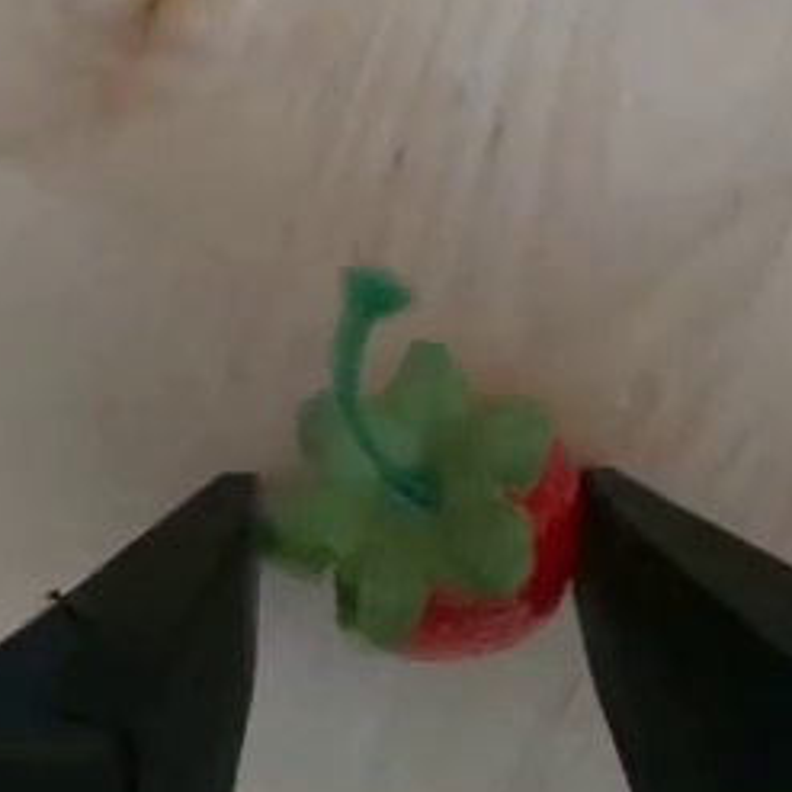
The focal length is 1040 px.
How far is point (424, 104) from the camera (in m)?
0.104
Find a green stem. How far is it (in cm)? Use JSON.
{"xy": [376, 296], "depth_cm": 10.6}
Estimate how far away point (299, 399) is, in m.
0.108
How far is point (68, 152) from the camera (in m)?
0.105
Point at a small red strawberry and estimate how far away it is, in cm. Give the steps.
Location: (424, 508)
Edge pixels: (311, 400), (546, 613)
Apparent span = sqrt((546 - 311)^2 + (613 - 400)^2) = 317 px
Actual span ≈ 3.2 cm
Depth = focal length * actual span / apparent span = 1040 * 3.2 / 317 = 10.5 cm
